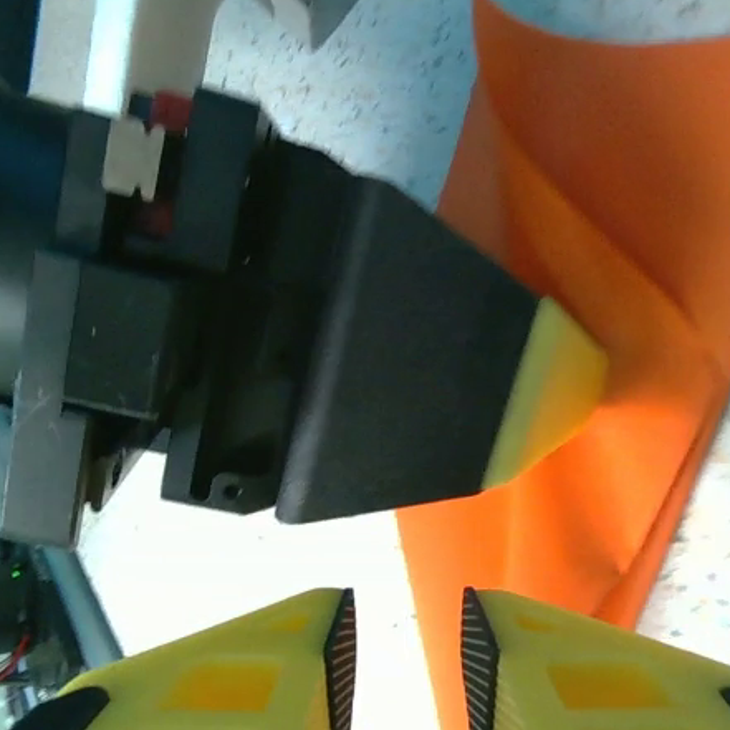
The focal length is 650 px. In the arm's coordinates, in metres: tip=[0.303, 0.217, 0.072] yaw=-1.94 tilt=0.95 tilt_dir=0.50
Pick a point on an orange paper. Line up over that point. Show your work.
Orange paper: at (638, 181)
Spot straight below the gripper: (631, 559)
Gap right in the image ≈ 0.006 m
Gap up in the image ≈ 0.081 m
Image right, in the arm's axes = (cos(yaw), sin(yaw)) = (cos(-1.94), sin(-1.94)) = (-0.361, -0.933)
Image up, in the arm's axes = (-sin(yaw), cos(yaw)) = (0.933, -0.361)
Move = gap right * image right + gap up * image up = 0.006 * (-0.361, -0.933) + 0.081 * (0.933, -0.361) = (0.073, -0.035) m
New position = tip + move = (0.303, 0.217) + (0.073, -0.035) = (0.376, 0.182) m
Length of the move = sqrt(0.073^2 + (-0.035)^2) = 0.081 m
Already lined up (within 0.02 m)? 0.081 >= 0.02, so no
